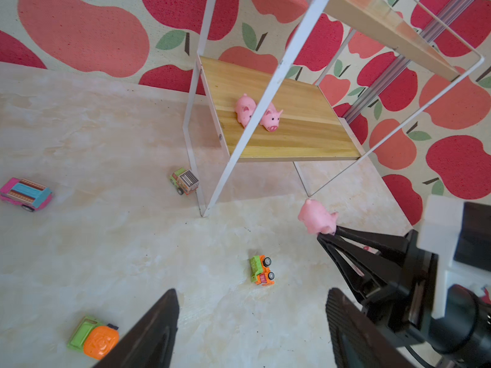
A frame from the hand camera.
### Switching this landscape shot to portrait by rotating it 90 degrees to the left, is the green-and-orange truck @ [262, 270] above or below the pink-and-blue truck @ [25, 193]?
above

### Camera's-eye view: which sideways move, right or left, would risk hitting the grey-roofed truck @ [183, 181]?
left

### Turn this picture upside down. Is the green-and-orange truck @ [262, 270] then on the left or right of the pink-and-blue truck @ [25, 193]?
left

